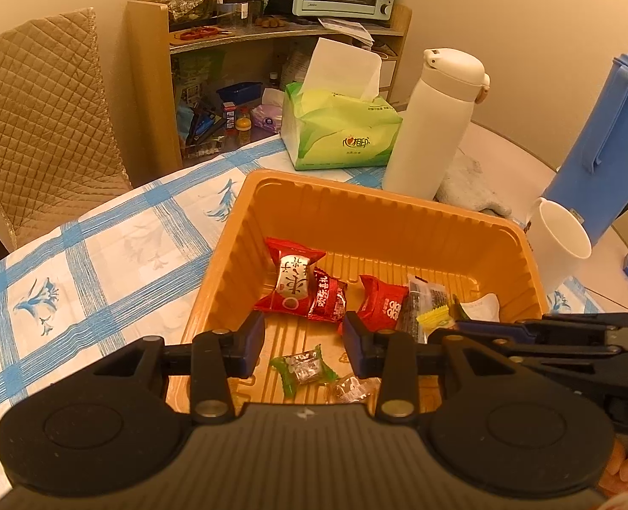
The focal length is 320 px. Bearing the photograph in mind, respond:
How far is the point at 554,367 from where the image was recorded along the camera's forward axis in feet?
0.314

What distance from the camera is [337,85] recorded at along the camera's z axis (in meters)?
0.334

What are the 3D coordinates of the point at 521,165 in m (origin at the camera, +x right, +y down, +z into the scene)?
(0.412, -0.171, 0.510)

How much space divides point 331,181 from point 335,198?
0.048 ft

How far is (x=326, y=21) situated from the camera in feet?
2.512

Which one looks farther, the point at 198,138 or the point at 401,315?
the point at 198,138

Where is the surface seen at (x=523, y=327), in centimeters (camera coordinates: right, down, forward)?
(12.5, 4.5, 15.6)

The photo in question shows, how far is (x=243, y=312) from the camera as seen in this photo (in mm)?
231

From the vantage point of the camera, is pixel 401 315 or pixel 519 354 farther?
pixel 401 315

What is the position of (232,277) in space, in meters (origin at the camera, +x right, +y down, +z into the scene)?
(-0.055, 0.015, 0.212)

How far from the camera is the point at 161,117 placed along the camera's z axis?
72.4cm

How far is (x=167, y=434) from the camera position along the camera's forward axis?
0.162 feet

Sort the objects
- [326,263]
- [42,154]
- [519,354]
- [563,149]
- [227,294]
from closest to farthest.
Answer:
[519,354] < [227,294] < [326,263] < [42,154] < [563,149]

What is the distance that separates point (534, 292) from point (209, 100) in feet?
3.484

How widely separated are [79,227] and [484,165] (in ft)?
1.954

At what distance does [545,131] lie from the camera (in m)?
0.760

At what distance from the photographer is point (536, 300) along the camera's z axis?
0.220 metres

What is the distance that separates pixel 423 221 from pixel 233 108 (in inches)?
32.12

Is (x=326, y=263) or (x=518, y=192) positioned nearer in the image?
(x=326, y=263)

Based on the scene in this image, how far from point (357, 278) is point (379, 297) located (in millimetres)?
46

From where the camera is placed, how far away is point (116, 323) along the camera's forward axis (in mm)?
224

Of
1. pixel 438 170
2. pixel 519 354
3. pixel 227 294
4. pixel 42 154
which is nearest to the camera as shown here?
pixel 519 354

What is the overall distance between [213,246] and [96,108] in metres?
0.711
